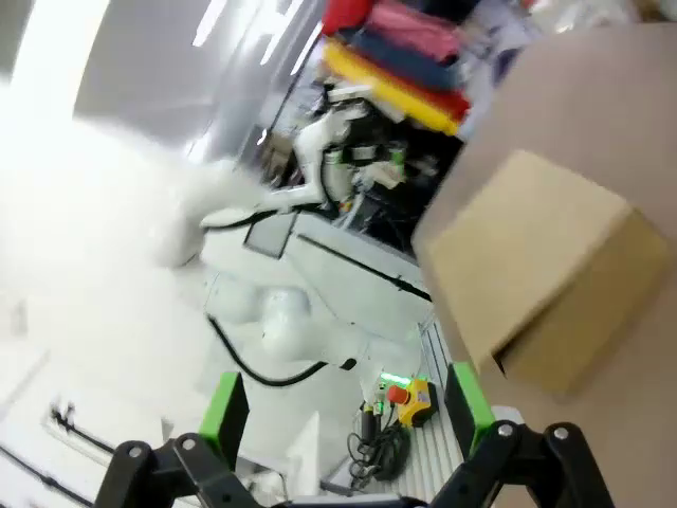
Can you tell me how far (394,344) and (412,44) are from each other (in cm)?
151.6

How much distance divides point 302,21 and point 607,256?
5.553m

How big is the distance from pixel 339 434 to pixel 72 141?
6.032 ft

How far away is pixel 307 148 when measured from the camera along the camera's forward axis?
747 millimetres

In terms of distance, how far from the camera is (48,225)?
160.6 cm

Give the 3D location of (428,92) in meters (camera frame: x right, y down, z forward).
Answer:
(0.427, -0.816, 1.687)

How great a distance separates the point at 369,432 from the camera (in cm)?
94.5

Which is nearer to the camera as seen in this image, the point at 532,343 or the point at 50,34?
the point at 532,343

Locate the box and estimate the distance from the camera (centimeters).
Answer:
(534, 266), 33.0 centimeters

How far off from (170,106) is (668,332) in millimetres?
3394

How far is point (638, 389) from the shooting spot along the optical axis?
0.234 meters

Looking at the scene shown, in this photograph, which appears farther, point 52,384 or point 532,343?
point 52,384

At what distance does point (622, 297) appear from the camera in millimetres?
268

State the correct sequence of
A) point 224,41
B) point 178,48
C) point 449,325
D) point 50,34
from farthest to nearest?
1. point 224,41
2. point 178,48
3. point 50,34
4. point 449,325

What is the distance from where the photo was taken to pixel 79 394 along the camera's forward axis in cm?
191.0

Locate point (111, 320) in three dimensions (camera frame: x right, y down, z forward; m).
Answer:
(-1.182, 0.299, 1.726)

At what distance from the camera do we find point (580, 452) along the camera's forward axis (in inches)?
3.08

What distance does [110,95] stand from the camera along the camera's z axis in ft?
6.461
